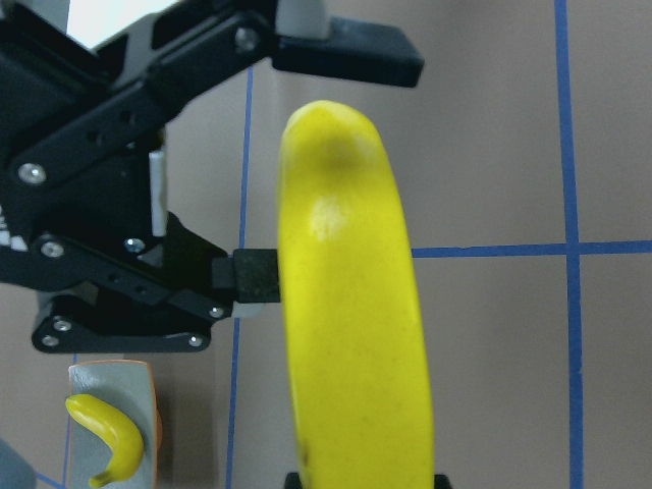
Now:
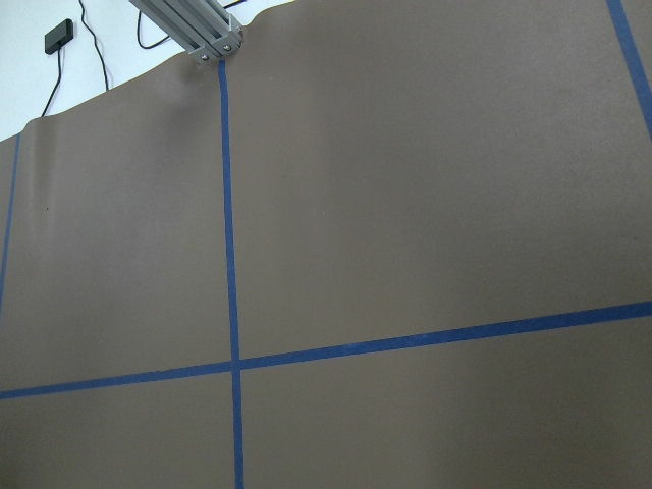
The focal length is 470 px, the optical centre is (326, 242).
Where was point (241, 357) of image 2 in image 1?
[580, 240]
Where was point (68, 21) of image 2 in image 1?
out of view
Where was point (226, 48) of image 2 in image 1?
out of view
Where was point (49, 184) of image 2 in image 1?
hidden
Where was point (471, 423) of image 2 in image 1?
out of view
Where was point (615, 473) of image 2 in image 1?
out of view
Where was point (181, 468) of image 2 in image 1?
[490, 350]
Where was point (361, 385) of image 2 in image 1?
out of view
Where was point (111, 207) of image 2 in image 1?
hidden
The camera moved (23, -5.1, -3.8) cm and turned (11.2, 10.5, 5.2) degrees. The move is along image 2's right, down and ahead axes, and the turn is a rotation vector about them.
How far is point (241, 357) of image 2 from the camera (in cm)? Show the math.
Same point in image 1: (580, 240)
Lens distortion: small
Corrected for the turn = (580, 240) rotated by (-11.2, -10.5, -5.2) degrees = (483, 312)
Parallax in x = 483 - 241 = 242 px
Pixels from centre = 483 - 326 = 157 px
Depth = (focal length * move right - pixels from centre * move ahead) / parallax = (470 * 23 - 157 * (-3.8)) / 242 = (10810 - (-596.6)) / 242 = 11406.6 / 242 = 47.1 cm
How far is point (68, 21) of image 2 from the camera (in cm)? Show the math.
Same point in image 1: out of view, so can't triangulate
Estimated depth: about 94.8 cm
